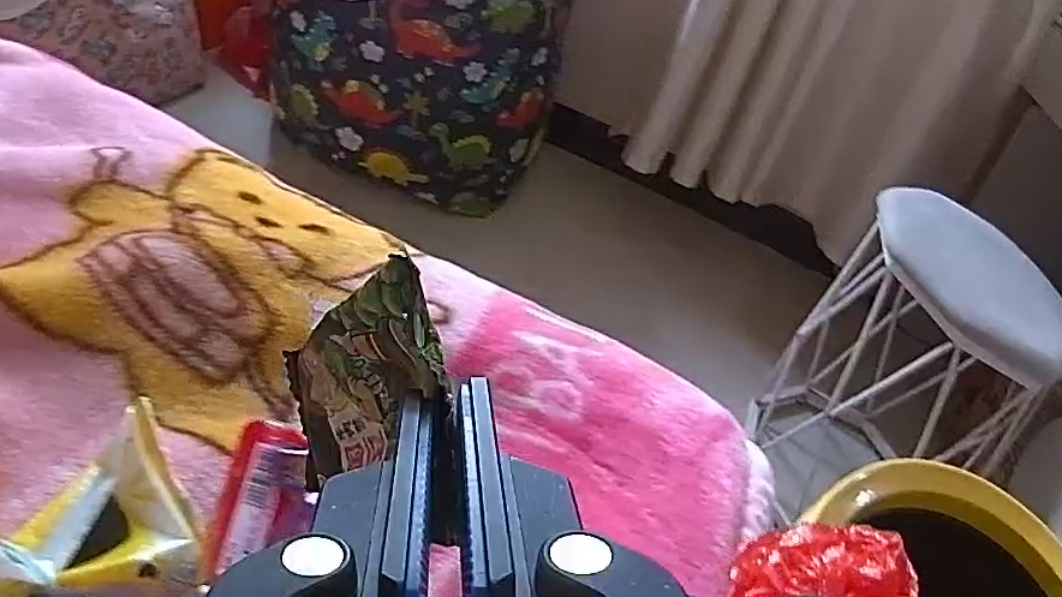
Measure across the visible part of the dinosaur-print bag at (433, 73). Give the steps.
Actual size ≈ 51.7 cm
Opposite edges: (270, 73), (558, 73)
Size in the image = 558 - 270 = 288 px
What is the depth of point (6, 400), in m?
0.264
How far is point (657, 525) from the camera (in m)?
0.306
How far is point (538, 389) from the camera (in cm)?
35.5
